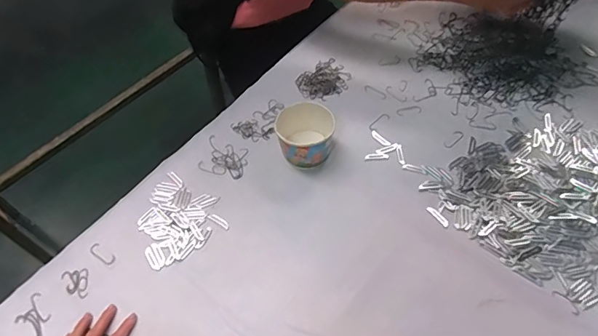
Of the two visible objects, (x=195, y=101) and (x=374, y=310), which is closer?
(x=374, y=310)

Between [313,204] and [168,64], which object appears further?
[168,64]

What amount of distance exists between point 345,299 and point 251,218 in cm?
18.8

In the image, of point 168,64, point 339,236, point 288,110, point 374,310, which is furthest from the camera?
point 168,64

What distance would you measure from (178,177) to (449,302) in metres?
0.463

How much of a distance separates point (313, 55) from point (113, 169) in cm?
116.5

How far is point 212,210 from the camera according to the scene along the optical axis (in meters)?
0.700

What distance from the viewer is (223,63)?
3.283 ft

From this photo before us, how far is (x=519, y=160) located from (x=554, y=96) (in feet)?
0.564

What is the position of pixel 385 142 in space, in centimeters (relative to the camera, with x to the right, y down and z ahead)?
(14.9, -4.5, 76.2)

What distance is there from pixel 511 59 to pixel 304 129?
441mm

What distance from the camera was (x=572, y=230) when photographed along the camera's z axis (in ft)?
2.127

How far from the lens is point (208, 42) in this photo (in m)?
0.995

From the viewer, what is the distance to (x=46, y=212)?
1.675 m

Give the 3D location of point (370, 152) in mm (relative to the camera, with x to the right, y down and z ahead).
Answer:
(122, -27, 751)

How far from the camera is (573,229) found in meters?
0.648

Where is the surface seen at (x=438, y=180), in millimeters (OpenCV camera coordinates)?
(225, 19, 713)

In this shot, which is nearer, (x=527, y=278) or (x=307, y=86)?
(x=527, y=278)

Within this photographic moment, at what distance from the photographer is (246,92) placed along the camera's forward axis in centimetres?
85.0

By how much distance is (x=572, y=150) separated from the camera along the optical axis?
730 millimetres

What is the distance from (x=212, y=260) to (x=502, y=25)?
74.5 centimetres

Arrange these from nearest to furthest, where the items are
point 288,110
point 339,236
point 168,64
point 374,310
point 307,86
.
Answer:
point 374,310, point 339,236, point 288,110, point 307,86, point 168,64

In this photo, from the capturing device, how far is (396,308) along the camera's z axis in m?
0.598
